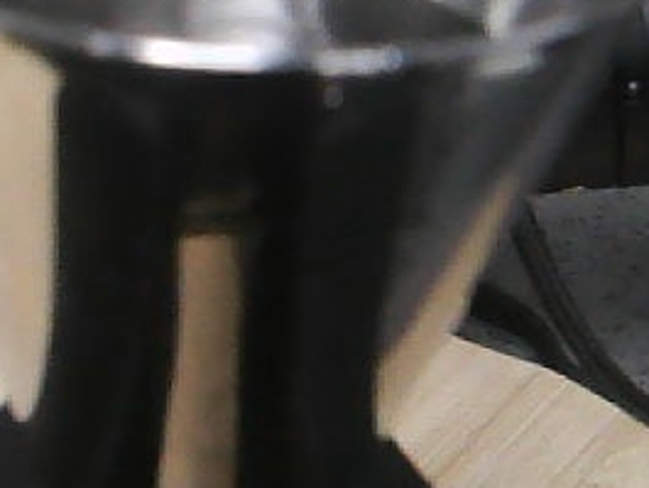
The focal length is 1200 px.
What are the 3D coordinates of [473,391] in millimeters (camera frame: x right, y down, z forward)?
(31, 30, 265)

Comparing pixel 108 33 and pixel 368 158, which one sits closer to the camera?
pixel 368 158

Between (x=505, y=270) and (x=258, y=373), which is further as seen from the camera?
(x=505, y=270)

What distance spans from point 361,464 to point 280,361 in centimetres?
1.5

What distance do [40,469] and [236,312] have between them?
0.025 meters

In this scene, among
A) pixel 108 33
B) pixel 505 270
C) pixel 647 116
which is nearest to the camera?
pixel 108 33

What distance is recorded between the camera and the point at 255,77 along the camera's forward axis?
0.173ft

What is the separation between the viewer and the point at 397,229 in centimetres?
6.3

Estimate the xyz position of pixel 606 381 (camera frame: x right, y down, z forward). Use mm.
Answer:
(62, 30, 288)

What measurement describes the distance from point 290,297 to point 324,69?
0.015 meters

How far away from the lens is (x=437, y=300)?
0.233 ft

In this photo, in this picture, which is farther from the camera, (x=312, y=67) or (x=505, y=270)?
(x=505, y=270)

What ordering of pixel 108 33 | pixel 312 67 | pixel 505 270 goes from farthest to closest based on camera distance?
pixel 505 270 → pixel 108 33 → pixel 312 67

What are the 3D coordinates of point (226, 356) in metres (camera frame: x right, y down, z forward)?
(-0.005, 0.006, 0.066)

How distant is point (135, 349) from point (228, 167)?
15mm

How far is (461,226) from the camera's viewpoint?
0.218 feet

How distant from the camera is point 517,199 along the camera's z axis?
0.073 m

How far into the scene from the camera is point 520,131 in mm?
63

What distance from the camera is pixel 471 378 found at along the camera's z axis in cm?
26.8

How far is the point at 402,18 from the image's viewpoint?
104 mm

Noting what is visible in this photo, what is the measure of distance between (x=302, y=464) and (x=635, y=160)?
0.540ft

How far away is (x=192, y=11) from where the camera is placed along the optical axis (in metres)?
0.103

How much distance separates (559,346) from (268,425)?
0.768ft
